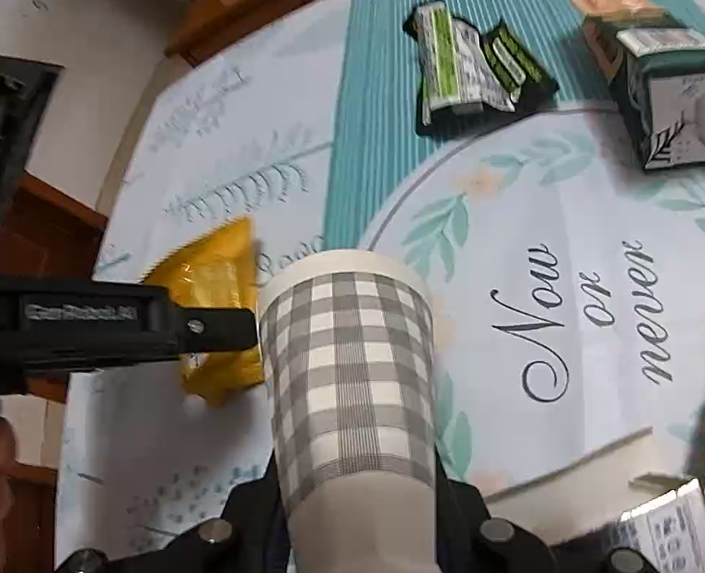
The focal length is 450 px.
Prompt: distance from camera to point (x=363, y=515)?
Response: Depth: 69 millimeters.

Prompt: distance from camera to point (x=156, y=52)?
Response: Depth: 2342 millimeters.

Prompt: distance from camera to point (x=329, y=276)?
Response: Depth: 105 millimeters.

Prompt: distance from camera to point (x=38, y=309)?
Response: Depth: 94 millimeters.

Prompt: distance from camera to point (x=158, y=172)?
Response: Depth: 339 millimeters.

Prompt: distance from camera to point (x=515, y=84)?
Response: Depth: 185 millimeters.

